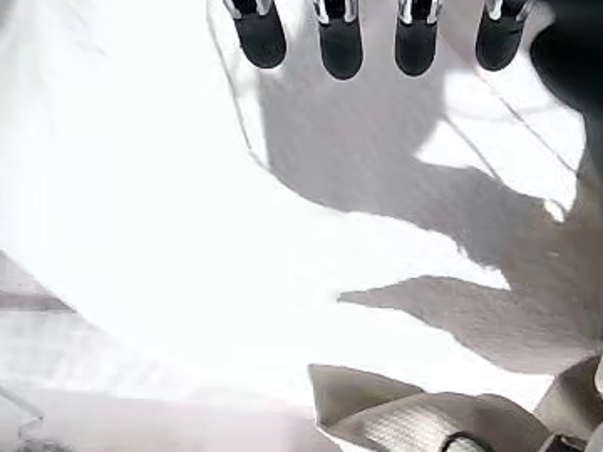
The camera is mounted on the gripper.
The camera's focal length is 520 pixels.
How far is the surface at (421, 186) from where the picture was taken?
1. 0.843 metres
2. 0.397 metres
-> 2
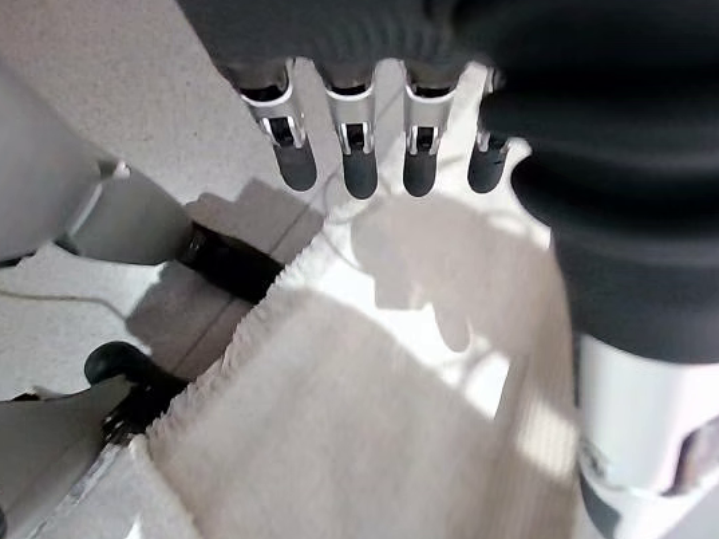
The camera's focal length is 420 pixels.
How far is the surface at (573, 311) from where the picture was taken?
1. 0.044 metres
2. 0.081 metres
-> 2
